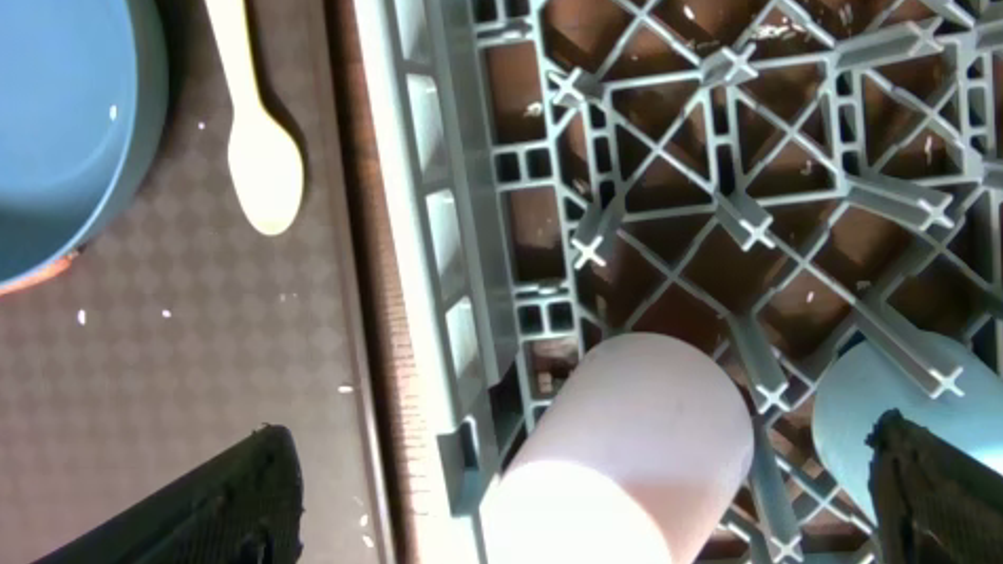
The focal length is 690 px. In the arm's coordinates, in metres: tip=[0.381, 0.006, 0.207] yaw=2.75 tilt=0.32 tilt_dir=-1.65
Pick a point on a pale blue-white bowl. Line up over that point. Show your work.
Pale blue-white bowl: at (32, 24)
Going straight down, the gripper lands at: (622, 251)
Error right in the image ≈ -0.276 m
Error up in the image ≈ 0.100 m
Image right, in the arm's axes = (cos(yaw), sin(yaw)) = (cos(2.75), sin(2.75)) = (-0.924, 0.382)
Image up, in the arm's axes = (-sin(yaw), cos(yaw)) = (-0.382, -0.924)
Move = error right * image right + error up * image up = -0.276 * (-0.924, 0.382) + 0.100 * (-0.382, -0.924) = (0.217, -0.198) m
New position = tip + move = (0.381, 0.006) + (0.217, -0.198) = (0.598, -0.192) m
Length of the move = sqrt(0.217^2 + (-0.198)^2) = 0.294 m
Lined up before moving (within 0.02 m)? 0.294 >= 0.02, so no
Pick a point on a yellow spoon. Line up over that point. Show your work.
Yellow spoon: at (262, 148)
Going straight down, the gripper lands at: (622, 251)
Error right in the image ≈ -0.164 m
Error up in the image ≈ 0.043 m
Image right, in the arm's axes = (cos(yaw), sin(yaw)) = (cos(2.75), sin(2.75)) = (-0.924, 0.382)
Image up, in the arm's axes = (-sin(yaw), cos(yaw)) = (-0.382, -0.924)
Move = error right * image right + error up * image up = -0.164 * (-0.924, 0.382) + 0.043 * (-0.382, -0.924) = (0.135, -0.102) m
New position = tip + move = (0.381, 0.006) + (0.135, -0.102) = (0.516, -0.096) m
Length of the move = sqrt(0.135^2 + (-0.102)^2) = 0.169 m
Lined up before moving (within 0.02 m)? 0.169 >= 0.02, so no
